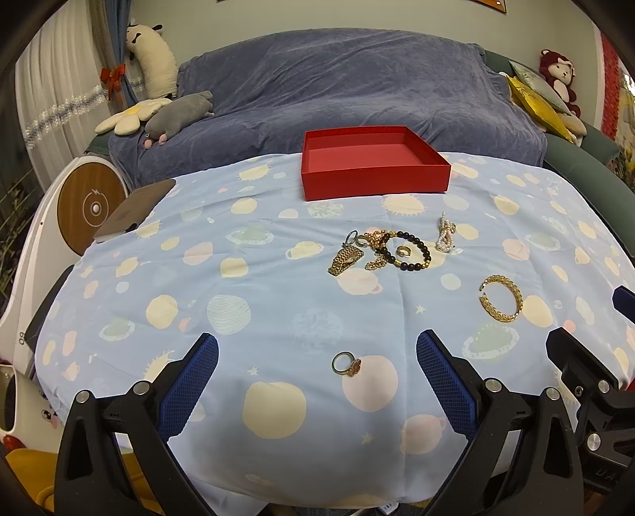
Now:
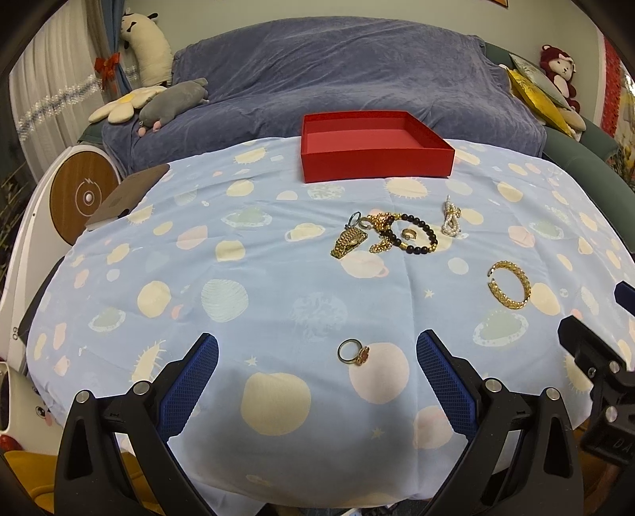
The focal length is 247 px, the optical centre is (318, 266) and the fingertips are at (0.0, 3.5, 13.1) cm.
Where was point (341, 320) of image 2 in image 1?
[336, 335]
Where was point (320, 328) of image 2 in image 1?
[317, 341]
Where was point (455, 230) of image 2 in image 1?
[449, 246]
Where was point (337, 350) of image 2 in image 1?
[331, 362]
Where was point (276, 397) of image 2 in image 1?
[275, 404]
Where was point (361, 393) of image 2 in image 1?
[353, 401]
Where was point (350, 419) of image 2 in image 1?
[343, 425]
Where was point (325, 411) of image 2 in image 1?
[320, 417]
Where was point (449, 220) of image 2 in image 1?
[443, 237]
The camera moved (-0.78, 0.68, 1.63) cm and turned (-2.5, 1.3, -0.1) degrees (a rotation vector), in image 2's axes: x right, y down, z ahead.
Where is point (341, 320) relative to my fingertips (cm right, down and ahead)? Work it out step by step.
Same point in image 1: (336, 335)
Lens distortion: small
Without the rotation = (336, 335) rotated by (2.5, -1.3, 0.1) degrees = (330, 323)
Shift in x = 330 − 341 = -11 px
Pixels from centre = 330 − 318 = 12 px
Depth = (focal length × move right − pixels from centre × move ahead) ÷ shift = (247 × (-0.78) − 12 × 1.63) ÷ (-11) = (-192.66 − 19.56) ÷ (-11) = -212.22 ÷ (-11) = 19.3 cm
Right of the camera = (x − centre x) × depth ÷ focal length = (341 − 318) × 19.3 ÷ 247 = 1.8 cm
Down from the camera = (y − centre y) × depth ÷ focal length = (320 − 266) × 19.3 ÷ 247 = 4.2 cm
Offset = (right, down, depth) − fingertips = (1.8, 4.2, 19.3) − (0.0, 3.5, 13.1) = (1.8, 0.7, 6.2) cm
Would closing now pinch that exact spot? no
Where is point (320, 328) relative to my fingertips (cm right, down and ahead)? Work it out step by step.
Same point in image 1: (317, 341)
Lens distortion: small
Without the rotation = (317, 341) rotated by (2.5, -1.3, 0.1) degrees = (311, 329)
Shift in x = 311 − 320 = -9 px, too small to triangulate
Depth ≈ 20.0 cm
Right of the camera = (x − centre x) × depth ÷ focal length = (320 − 318) × 20.0 ÷ 247 = 0.2 cm
Down from the camera = (y − centre y) × depth ÷ focal length = (328 − 266) × 20.0 ÷ 247 = 5.0 cm
Offset = (right, down, depth) − fingertips = (0.2, 5.0, 20.0) − (0.0, 3.5, 13.1) = (0.2, 1.5, 6.9) cm
Would closing now pinch that exact spot? no
